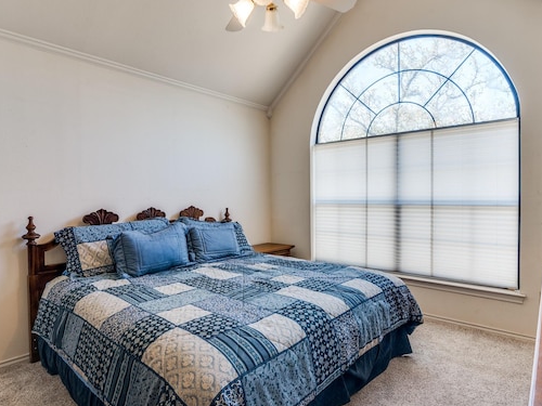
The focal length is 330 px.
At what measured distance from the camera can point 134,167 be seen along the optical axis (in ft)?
10.2

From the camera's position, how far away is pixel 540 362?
0.78 meters

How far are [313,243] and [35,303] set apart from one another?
2761mm

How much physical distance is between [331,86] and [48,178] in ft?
9.62

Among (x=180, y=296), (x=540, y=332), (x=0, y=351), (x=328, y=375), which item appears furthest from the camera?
(x=0, y=351)

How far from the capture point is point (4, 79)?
2411 mm

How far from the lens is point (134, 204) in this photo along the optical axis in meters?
3.11

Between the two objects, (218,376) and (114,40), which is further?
(114,40)

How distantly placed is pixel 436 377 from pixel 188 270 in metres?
1.90

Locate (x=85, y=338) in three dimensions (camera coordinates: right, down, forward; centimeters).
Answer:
(-96, 70, 174)

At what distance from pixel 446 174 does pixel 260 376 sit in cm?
263

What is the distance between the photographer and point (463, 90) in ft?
9.96

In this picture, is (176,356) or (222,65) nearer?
(176,356)

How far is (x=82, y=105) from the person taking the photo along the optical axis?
2.78m

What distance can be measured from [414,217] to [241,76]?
2.39 m

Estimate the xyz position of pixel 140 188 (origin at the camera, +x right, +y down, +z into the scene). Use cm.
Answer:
(-123, -13, 315)

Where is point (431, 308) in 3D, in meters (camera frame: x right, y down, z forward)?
(1.54, 1.00, 3.20)

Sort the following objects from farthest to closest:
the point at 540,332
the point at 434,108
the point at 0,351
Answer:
the point at 434,108 > the point at 0,351 > the point at 540,332

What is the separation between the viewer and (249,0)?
75.0 inches

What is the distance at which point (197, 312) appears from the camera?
5.46ft

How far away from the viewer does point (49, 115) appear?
2604 millimetres

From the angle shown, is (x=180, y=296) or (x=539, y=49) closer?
(x=180, y=296)

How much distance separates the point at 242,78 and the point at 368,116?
1466 mm
